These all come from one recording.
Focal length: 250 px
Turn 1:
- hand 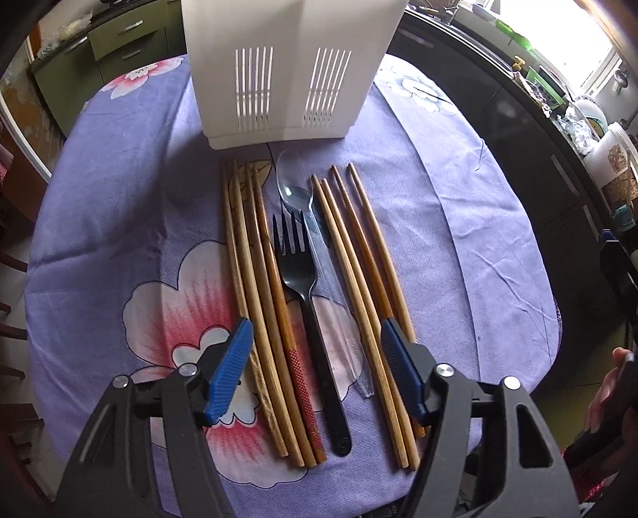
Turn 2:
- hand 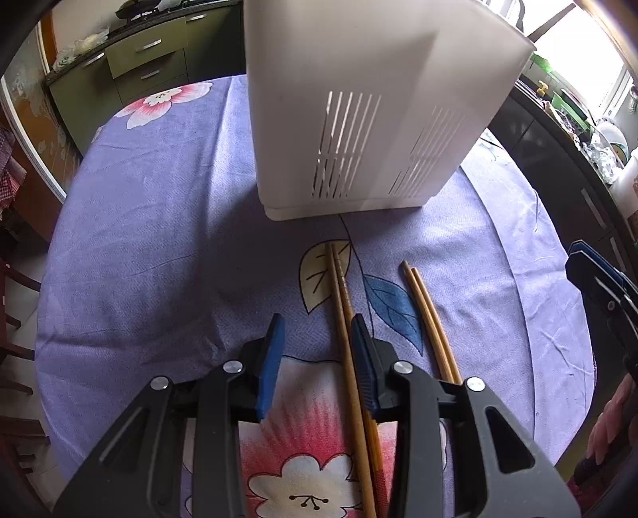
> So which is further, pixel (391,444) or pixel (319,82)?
Pixel (391,444).
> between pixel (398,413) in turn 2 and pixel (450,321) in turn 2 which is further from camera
Pixel (450,321) in turn 2.
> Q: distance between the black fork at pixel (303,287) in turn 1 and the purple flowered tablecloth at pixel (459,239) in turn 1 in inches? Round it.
6 inches.
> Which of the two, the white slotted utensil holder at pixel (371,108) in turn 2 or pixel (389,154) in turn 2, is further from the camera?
Pixel (389,154) in turn 2.
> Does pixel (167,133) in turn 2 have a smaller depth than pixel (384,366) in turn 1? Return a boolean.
False
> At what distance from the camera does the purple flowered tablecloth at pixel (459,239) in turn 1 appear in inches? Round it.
8 inches.
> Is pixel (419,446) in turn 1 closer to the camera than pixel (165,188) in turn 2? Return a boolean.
True
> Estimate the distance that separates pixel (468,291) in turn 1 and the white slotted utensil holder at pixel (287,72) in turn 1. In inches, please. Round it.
9 inches.
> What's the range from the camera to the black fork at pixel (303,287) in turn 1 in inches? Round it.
6 inches.
